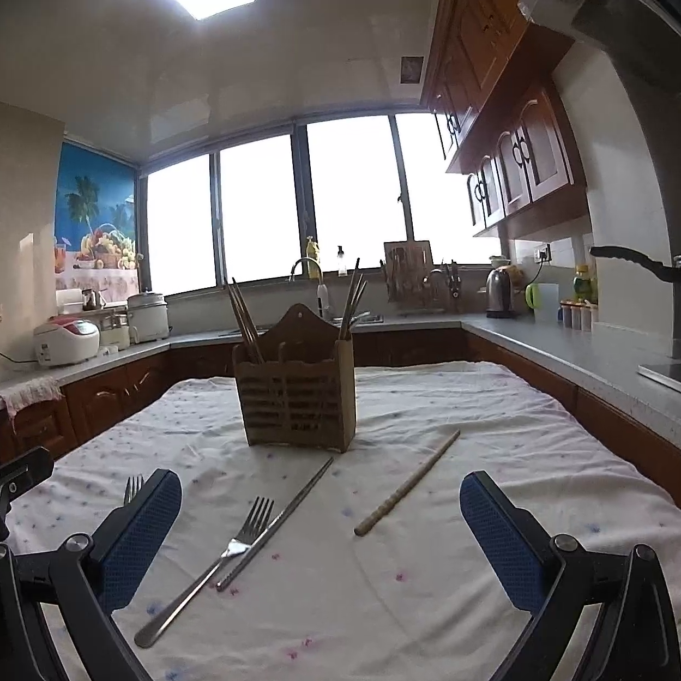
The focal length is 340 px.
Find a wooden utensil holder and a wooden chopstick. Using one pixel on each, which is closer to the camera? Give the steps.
Wooden utensil holder: at (297, 397), depth ≈ 41.9 cm
Wooden chopstick: at (364, 528), depth ≈ 25.8 cm
Compare the depths: 25.8 < 41.9
Closer: wooden chopstick
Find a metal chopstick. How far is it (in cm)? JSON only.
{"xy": [258, 544], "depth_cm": 24.9}
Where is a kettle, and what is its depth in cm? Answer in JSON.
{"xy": [500, 306], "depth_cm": 133.4}
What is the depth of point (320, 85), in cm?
148.9
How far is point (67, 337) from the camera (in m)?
1.172
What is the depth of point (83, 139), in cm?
141.7
